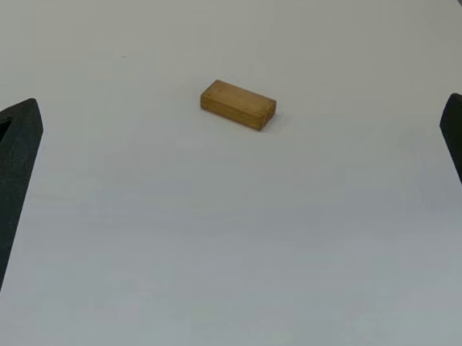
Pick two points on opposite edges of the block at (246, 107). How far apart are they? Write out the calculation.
Physical size ≈ 6.2 cm
Opposite edges: (204, 91), (271, 117)
Apparent size = √((271 - 204)² + (117 - 91)²) = 72 px
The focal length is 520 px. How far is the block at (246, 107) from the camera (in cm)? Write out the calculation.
Depth = focal length × physical size / apparent size = 520 × 6.2 / 72 = 44.8 cm
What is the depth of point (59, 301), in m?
0.305
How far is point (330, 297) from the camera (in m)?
0.305
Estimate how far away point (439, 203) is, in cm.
36.2
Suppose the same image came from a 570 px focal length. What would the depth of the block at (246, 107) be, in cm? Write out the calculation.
Depth = focal length × physical size / apparent size = 570 × 6.2 / 72 = 49.1 cm
